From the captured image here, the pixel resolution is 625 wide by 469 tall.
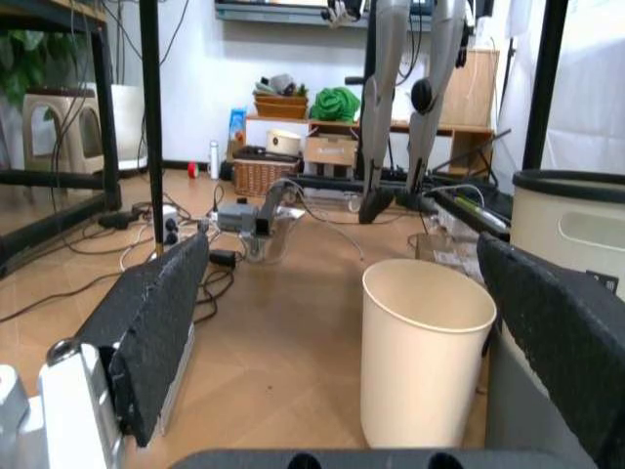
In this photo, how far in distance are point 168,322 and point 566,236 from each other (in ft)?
1.436

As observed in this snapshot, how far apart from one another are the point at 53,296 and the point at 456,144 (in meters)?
2.409

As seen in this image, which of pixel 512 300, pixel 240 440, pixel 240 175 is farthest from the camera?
pixel 240 175

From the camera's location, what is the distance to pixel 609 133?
1.356 metres

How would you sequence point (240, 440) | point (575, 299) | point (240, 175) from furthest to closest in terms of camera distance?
point (240, 175)
point (240, 440)
point (575, 299)

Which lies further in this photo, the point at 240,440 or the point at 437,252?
the point at 437,252

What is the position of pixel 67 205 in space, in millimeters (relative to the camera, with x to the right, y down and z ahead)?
(-1323, -121, 1693)

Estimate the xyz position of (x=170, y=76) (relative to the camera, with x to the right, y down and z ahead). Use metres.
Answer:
(-1.150, -0.967, 2.554)

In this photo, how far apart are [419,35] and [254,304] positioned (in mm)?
2018

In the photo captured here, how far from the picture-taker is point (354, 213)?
6.387 feet

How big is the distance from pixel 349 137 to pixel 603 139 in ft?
4.373

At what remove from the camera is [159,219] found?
1.084 meters

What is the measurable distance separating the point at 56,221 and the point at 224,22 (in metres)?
1.695

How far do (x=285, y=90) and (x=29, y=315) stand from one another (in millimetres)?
1792

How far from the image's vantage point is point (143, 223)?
156.6 centimetres

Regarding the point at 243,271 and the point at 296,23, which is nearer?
the point at 243,271

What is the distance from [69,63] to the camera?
236.1cm

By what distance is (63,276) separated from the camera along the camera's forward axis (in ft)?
3.572

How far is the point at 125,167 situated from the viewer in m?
2.306

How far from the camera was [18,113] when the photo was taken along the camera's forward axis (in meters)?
2.127

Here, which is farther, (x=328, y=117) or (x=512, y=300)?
(x=328, y=117)

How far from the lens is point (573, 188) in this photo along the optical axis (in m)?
0.355

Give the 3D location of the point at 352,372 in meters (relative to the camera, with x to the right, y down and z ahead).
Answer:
(0.100, 0.256, 0.790)
